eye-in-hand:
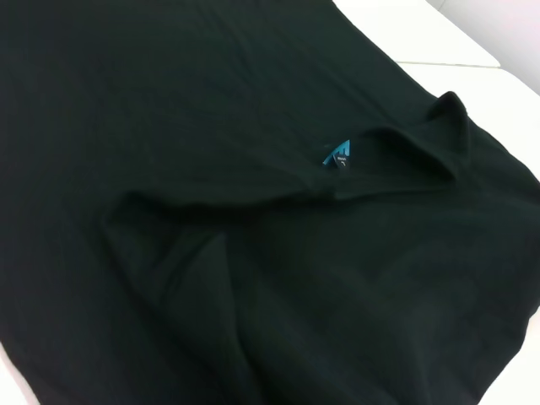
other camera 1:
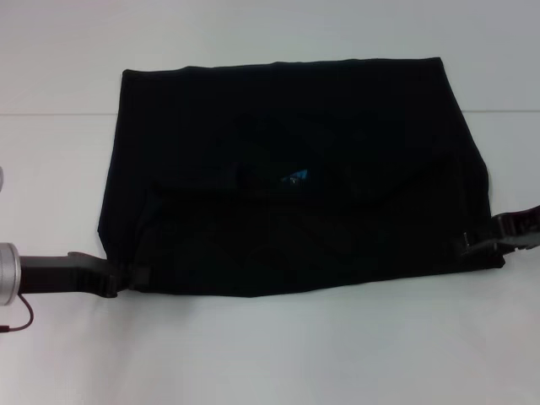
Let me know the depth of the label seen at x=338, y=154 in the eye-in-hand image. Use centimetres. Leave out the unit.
37.9

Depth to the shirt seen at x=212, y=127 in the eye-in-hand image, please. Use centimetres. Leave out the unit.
34.6

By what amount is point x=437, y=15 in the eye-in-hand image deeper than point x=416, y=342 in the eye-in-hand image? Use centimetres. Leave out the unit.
57.8

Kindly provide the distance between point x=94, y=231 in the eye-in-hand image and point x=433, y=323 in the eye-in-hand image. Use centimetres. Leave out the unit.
19.3

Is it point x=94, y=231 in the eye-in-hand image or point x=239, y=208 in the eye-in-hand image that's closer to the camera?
point x=94, y=231 in the eye-in-hand image

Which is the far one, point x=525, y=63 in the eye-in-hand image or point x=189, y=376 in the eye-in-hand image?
point x=525, y=63 in the eye-in-hand image

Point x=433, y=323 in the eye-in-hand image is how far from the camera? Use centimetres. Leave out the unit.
29.7

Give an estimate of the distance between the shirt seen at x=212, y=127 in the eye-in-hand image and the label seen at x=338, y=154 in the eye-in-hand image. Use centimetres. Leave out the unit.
9.7

